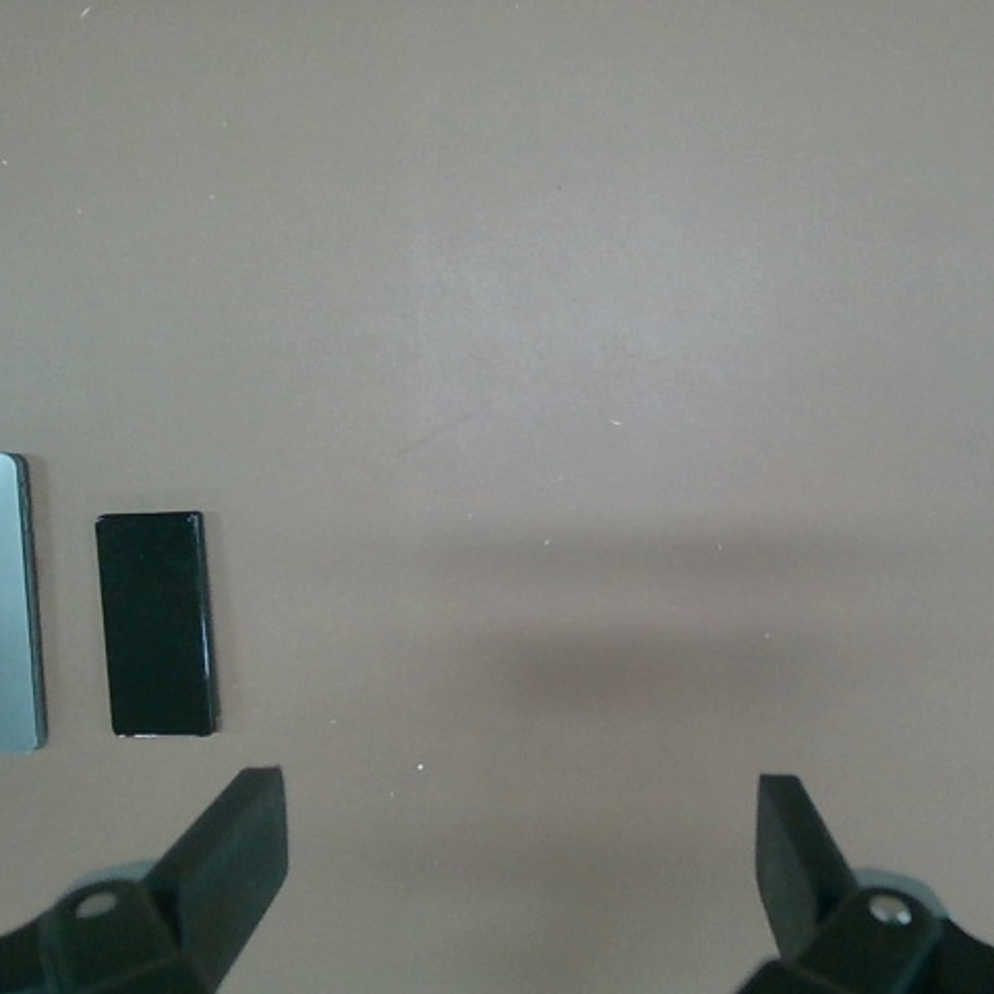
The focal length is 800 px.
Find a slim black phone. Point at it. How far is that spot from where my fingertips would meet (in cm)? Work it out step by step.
Where the fingertips would meet: at (530, 792), depth ≈ 16.4 cm
Slim black phone: at (152, 553), depth ≈ 54.6 cm
Ahead = object depth - fingertip depth = 54.6 - 16.4 = 38.2 cm
Right of the fingertips ≈ -28.4 cm
Down from the fingertips ≈ -2.3 cm
Straight-line distance = √(ahead² + right² + down²) = √(38.2² + (-28.4)² + (-2.3)²) = 47.7 cm
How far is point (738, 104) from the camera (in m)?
0.514
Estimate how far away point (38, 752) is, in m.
0.572
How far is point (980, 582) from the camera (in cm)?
54.1
